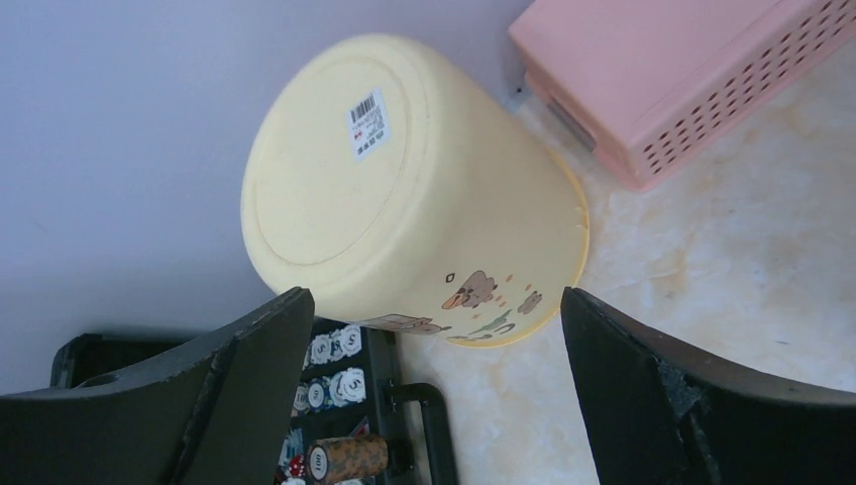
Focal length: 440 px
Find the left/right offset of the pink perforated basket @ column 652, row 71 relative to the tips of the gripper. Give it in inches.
right by 6.9 inches

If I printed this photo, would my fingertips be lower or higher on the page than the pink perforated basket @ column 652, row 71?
lower

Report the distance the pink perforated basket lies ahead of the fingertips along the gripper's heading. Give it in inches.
9.9 inches

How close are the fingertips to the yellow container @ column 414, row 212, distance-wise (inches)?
4.2 inches

